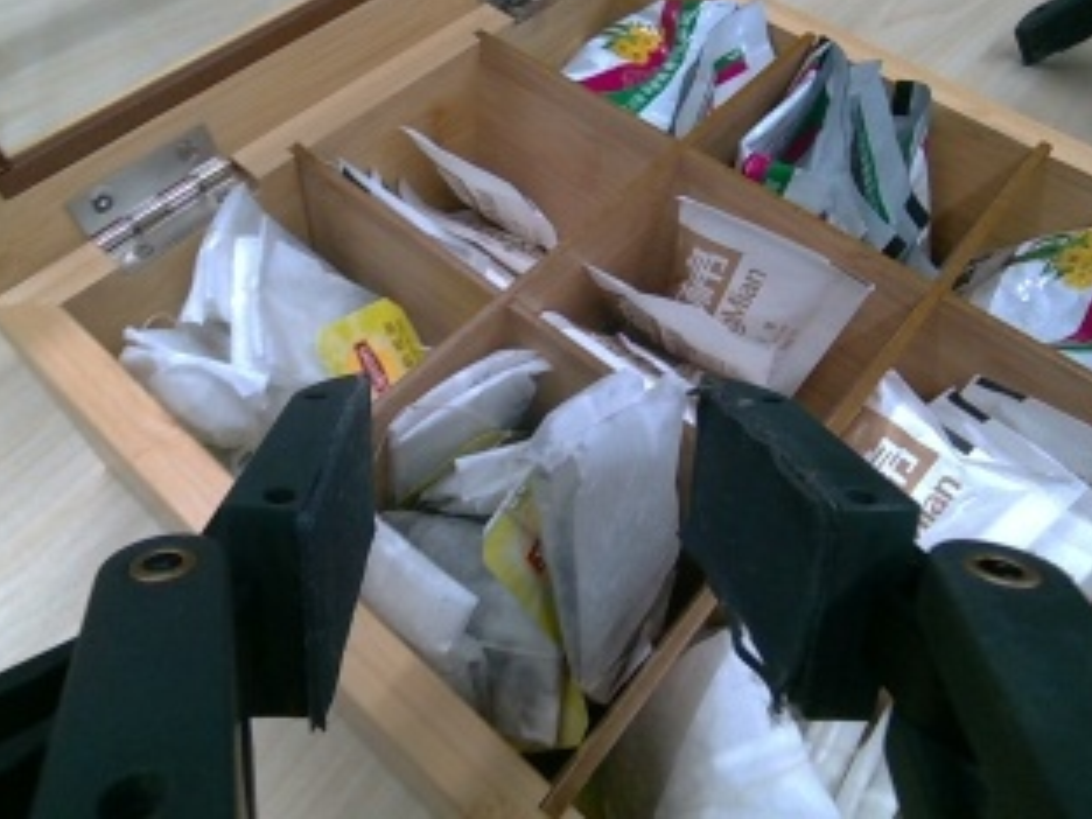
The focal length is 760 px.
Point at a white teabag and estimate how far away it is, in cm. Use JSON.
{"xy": [603, 442], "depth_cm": 12.5}
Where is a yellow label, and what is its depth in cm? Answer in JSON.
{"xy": [365, 341], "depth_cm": 17.5}
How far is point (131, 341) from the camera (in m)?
0.164
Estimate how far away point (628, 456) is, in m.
0.128
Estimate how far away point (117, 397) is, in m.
0.151
